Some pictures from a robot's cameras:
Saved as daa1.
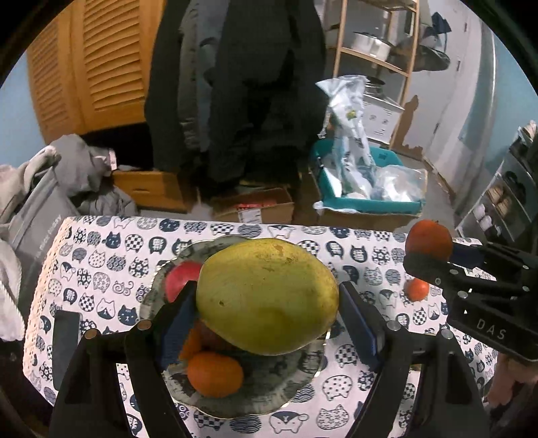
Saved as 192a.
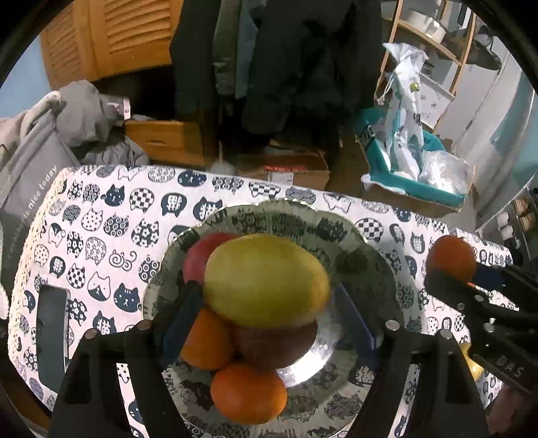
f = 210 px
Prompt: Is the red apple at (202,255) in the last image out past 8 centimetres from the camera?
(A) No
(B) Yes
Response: B

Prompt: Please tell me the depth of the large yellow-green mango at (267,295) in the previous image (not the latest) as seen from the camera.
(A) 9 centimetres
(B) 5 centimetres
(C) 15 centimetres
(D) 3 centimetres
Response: A

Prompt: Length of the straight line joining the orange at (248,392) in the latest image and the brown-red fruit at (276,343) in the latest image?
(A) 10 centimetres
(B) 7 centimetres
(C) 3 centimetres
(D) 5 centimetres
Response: D

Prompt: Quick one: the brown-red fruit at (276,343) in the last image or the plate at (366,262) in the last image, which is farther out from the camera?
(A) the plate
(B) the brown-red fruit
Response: A

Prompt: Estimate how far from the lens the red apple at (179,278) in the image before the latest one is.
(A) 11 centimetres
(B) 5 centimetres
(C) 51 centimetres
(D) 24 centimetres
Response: D

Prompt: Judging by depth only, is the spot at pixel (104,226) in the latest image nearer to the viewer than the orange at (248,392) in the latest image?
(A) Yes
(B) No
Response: B

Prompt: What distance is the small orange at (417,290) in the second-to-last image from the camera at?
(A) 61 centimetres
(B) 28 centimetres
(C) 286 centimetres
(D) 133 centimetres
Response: B

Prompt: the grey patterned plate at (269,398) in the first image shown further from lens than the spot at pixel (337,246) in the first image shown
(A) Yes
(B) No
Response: B

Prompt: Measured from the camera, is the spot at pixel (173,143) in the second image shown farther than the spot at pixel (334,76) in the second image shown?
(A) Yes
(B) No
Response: A

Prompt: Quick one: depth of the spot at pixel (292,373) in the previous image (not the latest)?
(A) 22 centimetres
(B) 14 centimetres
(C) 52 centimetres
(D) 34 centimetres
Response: A

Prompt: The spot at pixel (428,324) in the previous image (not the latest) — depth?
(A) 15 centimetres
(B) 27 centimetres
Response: B

